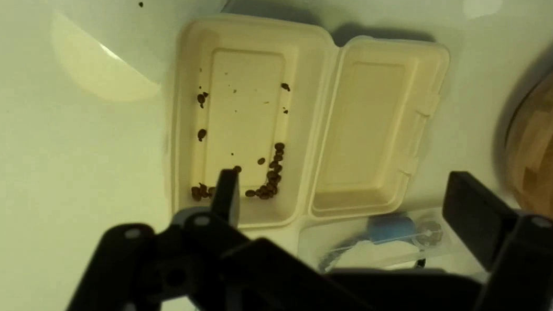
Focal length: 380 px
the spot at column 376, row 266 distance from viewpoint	56.0 cm
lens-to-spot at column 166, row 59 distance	38.0 cm
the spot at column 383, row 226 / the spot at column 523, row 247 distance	45.4 cm
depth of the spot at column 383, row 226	53.8 cm
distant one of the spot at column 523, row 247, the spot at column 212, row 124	the spot at column 212, row 124
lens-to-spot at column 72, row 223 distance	41.9 cm
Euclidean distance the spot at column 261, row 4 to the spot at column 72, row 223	31.1 cm
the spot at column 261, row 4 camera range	38.6 cm
